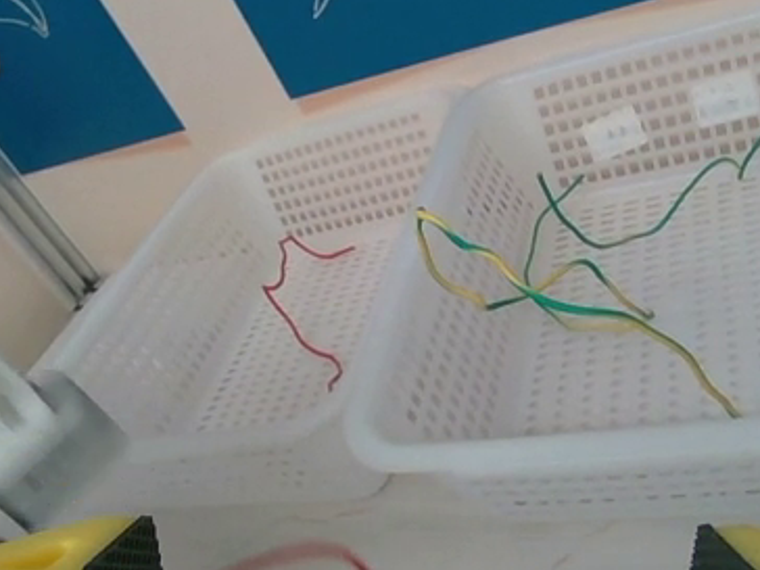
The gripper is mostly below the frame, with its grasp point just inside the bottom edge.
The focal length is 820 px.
The approach-axis offset between the TCP and the white basket at (x=485, y=410) is 30.6 cm.
In the photo, the white basket at (x=485, y=410) is found to the right of the gripper.
